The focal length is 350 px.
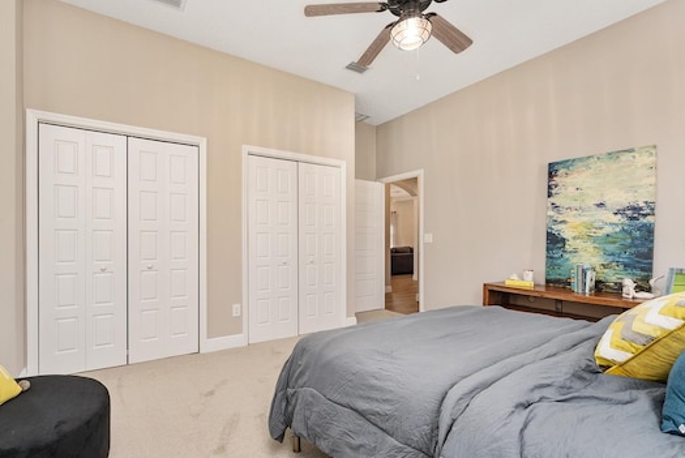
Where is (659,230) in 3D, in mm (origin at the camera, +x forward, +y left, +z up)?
(3058, -2541, -22)

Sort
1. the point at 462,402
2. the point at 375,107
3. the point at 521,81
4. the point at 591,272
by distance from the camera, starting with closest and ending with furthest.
the point at 462,402
the point at 591,272
the point at 521,81
the point at 375,107

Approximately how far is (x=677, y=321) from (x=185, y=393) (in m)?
2.71

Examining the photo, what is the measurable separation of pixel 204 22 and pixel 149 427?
128 inches

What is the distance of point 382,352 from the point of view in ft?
5.07

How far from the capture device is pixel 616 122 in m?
3.35

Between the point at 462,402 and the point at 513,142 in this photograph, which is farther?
the point at 513,142

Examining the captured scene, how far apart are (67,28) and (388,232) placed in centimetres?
537

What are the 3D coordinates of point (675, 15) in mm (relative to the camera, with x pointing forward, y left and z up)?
(3043, -2567, 1653)

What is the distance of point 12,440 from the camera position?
46.8 inches

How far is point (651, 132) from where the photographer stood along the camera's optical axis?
315cm

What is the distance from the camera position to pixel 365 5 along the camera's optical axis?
2.21 meters

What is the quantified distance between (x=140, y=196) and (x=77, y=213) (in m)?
0.51

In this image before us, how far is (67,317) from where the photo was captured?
2.72 meters

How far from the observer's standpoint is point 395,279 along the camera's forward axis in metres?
9.47

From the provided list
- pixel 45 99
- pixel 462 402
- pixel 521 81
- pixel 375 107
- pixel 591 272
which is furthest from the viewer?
pixel 375 107

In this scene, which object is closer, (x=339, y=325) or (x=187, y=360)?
(x=187, y=360)

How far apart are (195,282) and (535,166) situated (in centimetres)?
371

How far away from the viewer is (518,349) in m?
1.58

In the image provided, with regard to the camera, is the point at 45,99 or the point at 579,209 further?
the point at 579,209

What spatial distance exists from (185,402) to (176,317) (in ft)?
3.76

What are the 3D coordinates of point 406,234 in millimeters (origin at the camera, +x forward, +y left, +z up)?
(13413, -2338, -228)

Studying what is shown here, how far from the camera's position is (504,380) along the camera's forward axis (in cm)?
120
